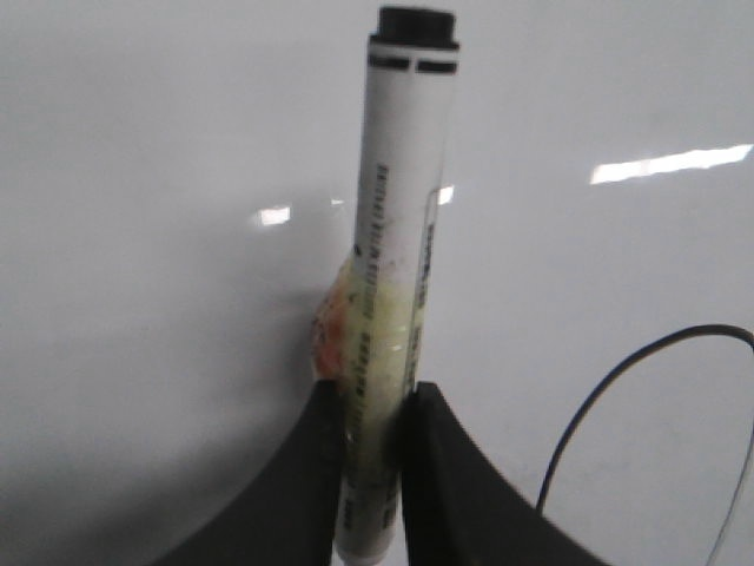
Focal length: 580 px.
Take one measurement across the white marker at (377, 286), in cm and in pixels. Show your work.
Real span ≈ 1.4 cm
Edge pixels: (348, 283), (425, 291)
Span in pixels = √((425 - 348)² + (291 - 283)²) = 77 px
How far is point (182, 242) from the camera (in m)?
0.14
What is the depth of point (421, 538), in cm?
9.0
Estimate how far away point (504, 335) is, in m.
0.18
